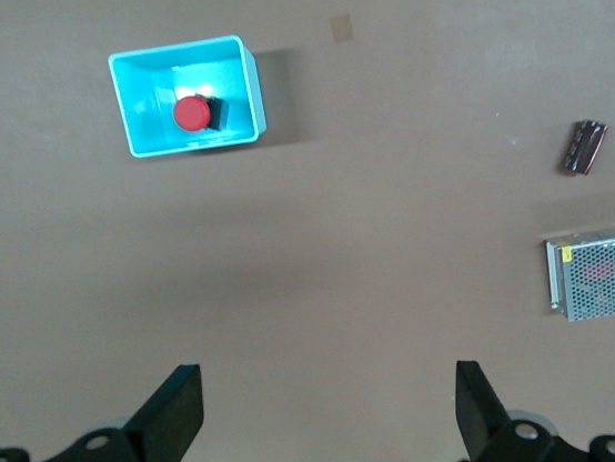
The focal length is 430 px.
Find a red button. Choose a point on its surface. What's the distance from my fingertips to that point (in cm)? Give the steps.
Where the fingertips would meet: pixel (331, 373), depth ≈ 16.4 cm
Red button: pixel (191, 111), depth ≈ 44.9 cm
Forward = object depth - fingertip depth = 44.9 - 16.4 = 28.5 cm
Right of the fingertips ≈ -16.5 cm
Down from the fingertips ≈ -16.5 cm
Total distance = √(forward² + right² + down²) = √(28.5² + (-16.5)² + (-16.5)²) = 36.8 cm
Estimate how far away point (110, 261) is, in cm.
56.9
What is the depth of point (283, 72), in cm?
51.3
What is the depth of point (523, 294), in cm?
56.4
